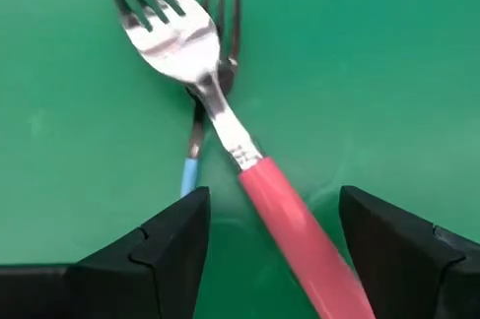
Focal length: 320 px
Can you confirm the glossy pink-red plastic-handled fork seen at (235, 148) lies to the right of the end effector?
no
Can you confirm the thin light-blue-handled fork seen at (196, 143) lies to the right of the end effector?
no
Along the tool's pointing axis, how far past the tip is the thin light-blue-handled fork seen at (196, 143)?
1.1 centimeters
